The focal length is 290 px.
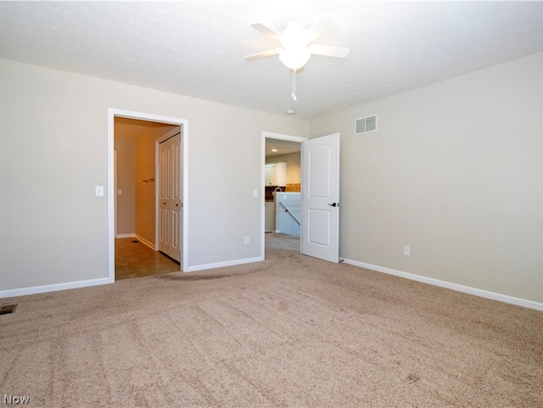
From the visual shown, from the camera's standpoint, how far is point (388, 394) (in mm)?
1564

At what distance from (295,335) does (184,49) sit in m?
2.62

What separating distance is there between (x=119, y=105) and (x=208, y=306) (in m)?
2.57

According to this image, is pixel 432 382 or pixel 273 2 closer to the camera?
pixel 432 382

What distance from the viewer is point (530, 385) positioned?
1630 mm

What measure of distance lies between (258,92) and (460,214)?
9.16ft

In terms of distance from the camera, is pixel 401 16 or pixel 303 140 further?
pixel 303 140

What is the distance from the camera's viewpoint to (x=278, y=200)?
8.04 meters

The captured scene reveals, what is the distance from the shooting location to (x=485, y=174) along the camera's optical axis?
3.03m

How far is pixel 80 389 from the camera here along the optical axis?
1613 mm

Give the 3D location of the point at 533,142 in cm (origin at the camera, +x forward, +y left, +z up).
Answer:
(271, -247, 58)

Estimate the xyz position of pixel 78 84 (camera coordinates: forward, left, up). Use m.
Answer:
(3.33, 2.14, 1.32)

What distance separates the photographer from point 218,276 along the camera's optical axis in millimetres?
3843

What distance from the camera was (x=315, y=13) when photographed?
212cm

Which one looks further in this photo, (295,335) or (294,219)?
(294,219)

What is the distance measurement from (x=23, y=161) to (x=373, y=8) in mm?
3547

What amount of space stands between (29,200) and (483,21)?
4415 millimetres

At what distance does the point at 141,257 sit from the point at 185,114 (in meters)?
2.57

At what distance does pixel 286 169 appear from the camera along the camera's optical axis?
931 cm

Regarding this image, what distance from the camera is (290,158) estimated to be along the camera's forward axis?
9.32 meters

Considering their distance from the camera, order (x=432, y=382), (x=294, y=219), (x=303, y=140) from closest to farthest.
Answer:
(x=432, y=382)
(x=303, y=140)
(x=294, y=219)

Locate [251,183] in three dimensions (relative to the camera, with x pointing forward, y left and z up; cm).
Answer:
(464, 30, 32)

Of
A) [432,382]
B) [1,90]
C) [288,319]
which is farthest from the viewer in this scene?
[1,90]
